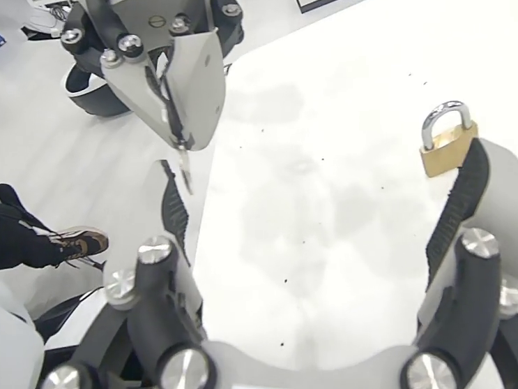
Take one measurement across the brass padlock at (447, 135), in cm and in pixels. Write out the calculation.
True size ≈ 4.4 cm
Opposite edges: (421, 146), (476, 125)
Apparent size = √((476 − 421)² + (146 − 125)²) = 59 px
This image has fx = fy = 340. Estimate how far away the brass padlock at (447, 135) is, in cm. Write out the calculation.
Distance = focal length × true size ÷ apparent size = 340 × 4.4 ÷ 59 = 25.4 cm
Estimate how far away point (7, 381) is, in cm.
30.3
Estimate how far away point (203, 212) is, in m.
0.348
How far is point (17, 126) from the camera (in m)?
2.797
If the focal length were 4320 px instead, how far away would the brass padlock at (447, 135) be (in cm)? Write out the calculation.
Distance = focal length × true size ÷ apparent size = 4320 × 4.4 ÷ 59 = 322.2 cm
